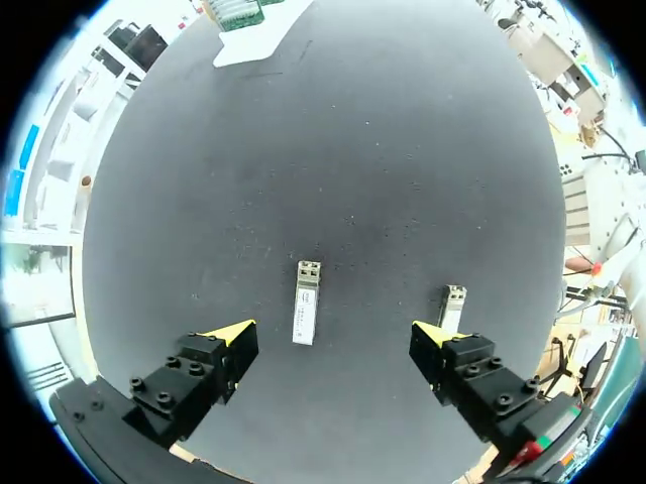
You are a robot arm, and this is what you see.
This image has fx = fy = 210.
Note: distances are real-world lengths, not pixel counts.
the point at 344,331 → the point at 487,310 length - 11.4cm
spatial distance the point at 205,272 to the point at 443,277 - 17.5cm
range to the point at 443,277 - 13.3cm
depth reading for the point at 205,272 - 14.1cm
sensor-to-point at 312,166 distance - 14.3cm
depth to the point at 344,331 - 13.4cm
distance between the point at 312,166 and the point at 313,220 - 3.9cm
